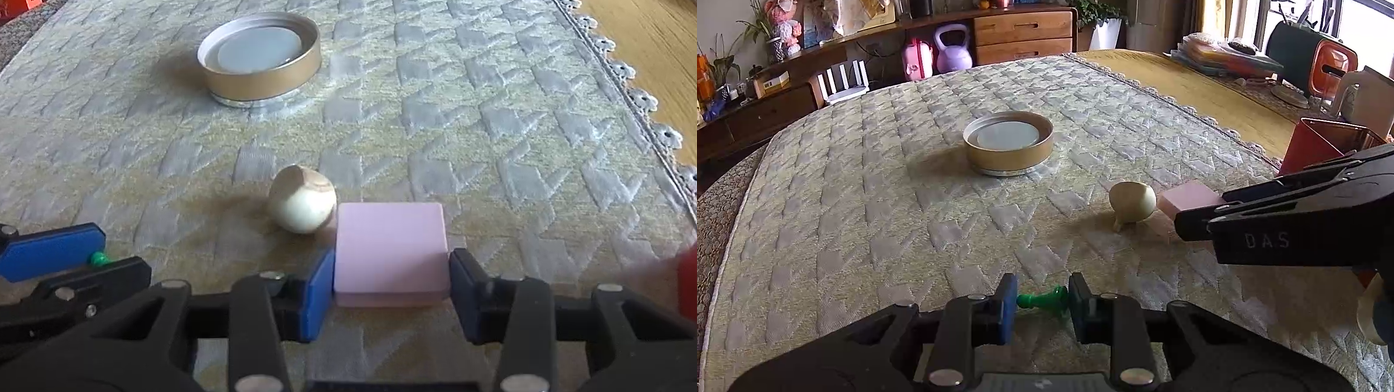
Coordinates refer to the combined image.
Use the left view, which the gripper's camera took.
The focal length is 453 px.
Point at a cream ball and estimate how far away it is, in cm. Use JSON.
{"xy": [302, 200], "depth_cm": 17.2}
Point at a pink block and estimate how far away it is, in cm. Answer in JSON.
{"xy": [392, 251], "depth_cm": 14.3}
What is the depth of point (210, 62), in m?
0.247
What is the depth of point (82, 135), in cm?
23.2
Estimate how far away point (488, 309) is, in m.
0.094
